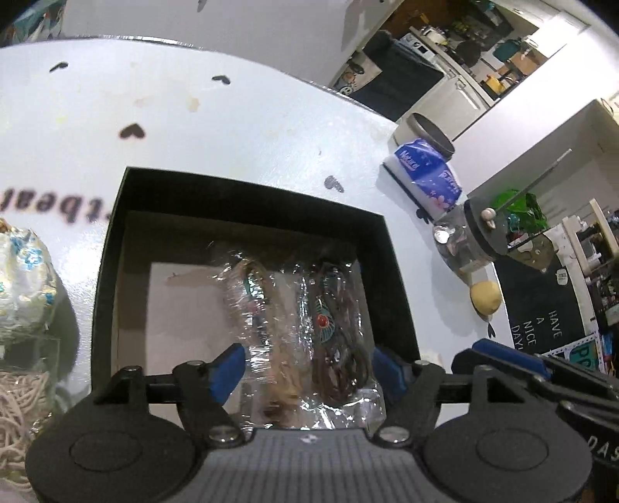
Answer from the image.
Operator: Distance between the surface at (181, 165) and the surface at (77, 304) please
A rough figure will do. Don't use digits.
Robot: sixteen centimetres
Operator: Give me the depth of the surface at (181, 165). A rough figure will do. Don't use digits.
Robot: twenty-four centimetres
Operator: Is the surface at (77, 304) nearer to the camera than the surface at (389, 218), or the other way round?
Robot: the surface at (77, 304)
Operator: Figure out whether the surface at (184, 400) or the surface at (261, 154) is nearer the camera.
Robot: the surface at (184, 400)
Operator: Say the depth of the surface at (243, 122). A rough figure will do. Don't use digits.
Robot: thirty-one centimetres
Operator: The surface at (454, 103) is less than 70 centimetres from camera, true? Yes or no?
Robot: no
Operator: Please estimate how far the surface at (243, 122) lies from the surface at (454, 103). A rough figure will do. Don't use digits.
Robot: two hundred nine centimetres
